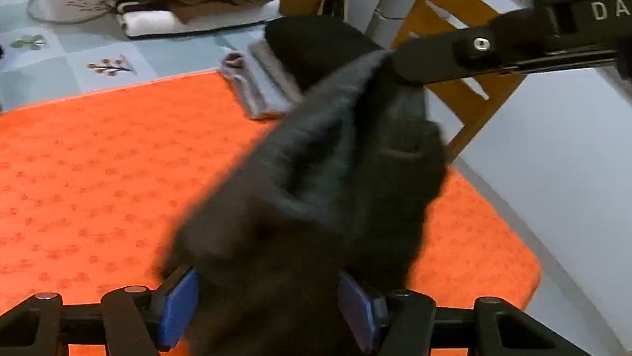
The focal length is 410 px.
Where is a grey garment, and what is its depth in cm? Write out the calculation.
Pixel: (255, 91)
Endpoints: (237, 99), (267, 75)
Apparent size = √((267 - 237)² + (99 - 75)²) = 38 px
Real size ≈ 4.8 cm
Depth = focal length · real size / apparent size = 410 · 4.8 / 38 = 51.8 cm
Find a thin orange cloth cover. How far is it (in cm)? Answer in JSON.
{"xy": [66, 196], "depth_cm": 34.3}
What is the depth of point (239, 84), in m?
0.505
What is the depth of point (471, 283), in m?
0.407
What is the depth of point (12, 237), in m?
0.297
